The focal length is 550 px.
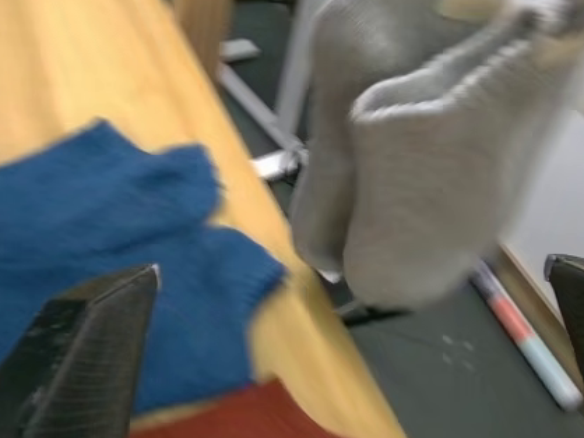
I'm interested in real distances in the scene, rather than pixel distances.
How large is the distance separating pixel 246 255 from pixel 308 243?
5.6cm

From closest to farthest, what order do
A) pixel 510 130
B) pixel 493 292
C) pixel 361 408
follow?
pixel 510 130, pixel 361 408, pixel 493 292

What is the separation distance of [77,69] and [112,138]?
0.093 meters

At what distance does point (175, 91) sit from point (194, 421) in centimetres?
25.2

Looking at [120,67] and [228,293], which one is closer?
[228,293]

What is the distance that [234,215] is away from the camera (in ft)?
1.092

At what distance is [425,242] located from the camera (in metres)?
0.218

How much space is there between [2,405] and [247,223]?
27.0 centimetres

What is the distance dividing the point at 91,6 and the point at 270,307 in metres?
0.326

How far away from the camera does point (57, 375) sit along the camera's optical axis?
0.213ft

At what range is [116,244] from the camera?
0.300 metres

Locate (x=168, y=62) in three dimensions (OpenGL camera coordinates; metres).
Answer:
(-0.097, 0.123, -0.430)

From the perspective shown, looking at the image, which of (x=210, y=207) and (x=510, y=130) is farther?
(x=210, y=207)

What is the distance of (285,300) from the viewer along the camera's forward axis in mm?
298

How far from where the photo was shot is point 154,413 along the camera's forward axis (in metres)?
0.242

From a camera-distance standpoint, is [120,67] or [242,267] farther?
[120,67]

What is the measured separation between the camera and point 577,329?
92 millimetres

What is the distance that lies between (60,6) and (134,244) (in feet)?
0.878

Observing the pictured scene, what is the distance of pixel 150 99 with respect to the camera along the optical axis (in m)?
0.395

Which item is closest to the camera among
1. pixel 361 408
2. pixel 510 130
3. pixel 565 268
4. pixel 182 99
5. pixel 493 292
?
pixel 565 268

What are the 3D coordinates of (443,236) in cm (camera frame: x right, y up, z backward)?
(6.0, -0.7, -21.4)

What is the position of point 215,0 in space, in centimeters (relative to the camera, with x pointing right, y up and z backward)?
(-6.6, 19.1, -47.8)

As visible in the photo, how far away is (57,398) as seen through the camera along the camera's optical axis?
64mm
